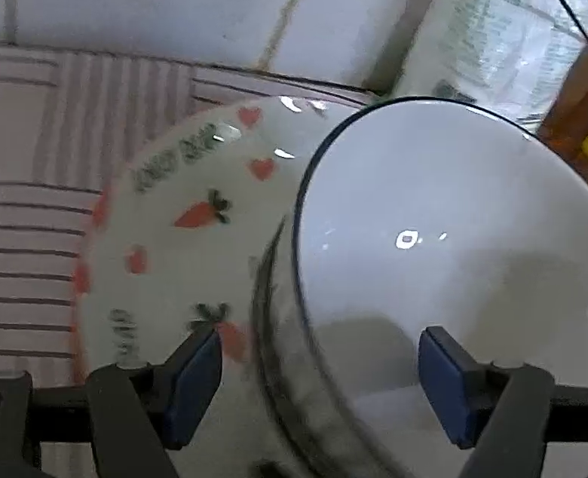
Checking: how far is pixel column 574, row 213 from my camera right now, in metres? 0.162m
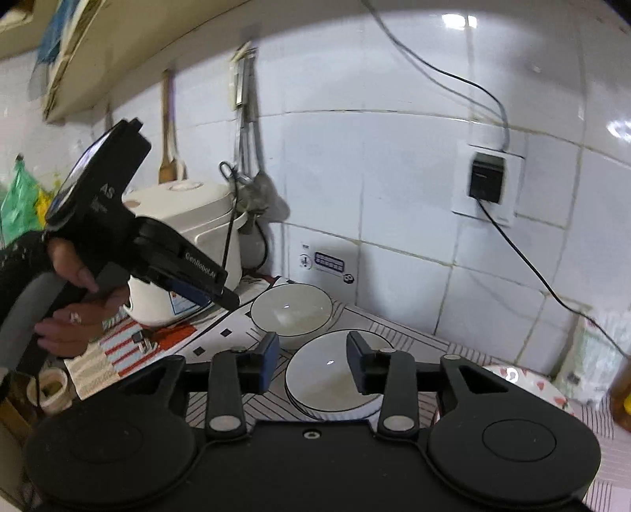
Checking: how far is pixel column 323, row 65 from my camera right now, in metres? 0.372m
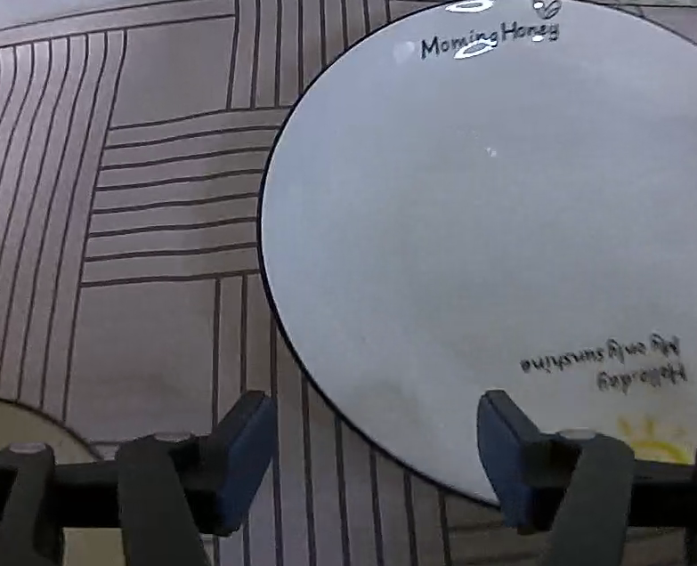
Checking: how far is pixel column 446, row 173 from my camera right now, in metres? 0.232m
